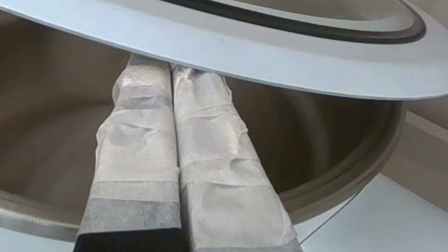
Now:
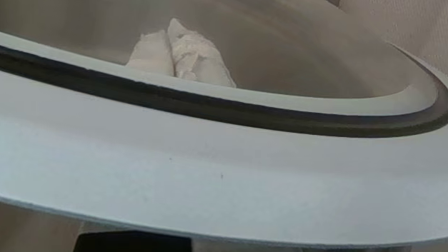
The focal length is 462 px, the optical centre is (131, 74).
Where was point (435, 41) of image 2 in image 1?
[444, 2]
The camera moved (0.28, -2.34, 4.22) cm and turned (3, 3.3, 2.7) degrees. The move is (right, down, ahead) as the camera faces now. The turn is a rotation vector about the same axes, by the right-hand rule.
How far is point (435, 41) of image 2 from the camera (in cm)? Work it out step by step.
Same point in image 1: (444, 2)
Lens distortion: small
With the camera's turn undone = (444, 2) rotated by (-3, -3.3, -2.7) degrees = (402, 15)
Shift in x = 402 - 435 = -33 px
Pixels from centre = 402 - 131 = 271 px
Depth = (focal length * move right - pixels from centre * move ahead) / shift = (462 * 0.28 - 271 * 4.22) / (-33) = (129.36 - 1143.62) / (-33) = -1014.26 / (-33) = 30.7 cm
